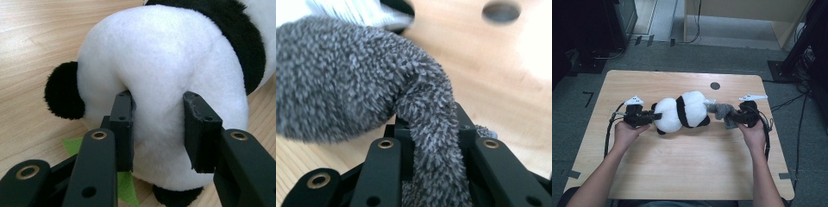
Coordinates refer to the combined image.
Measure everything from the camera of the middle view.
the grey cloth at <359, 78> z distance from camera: 8.1 cm
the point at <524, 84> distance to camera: 20.7 cm
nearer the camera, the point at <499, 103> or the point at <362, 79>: the point at <362, 79>
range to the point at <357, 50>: 8.1 cm
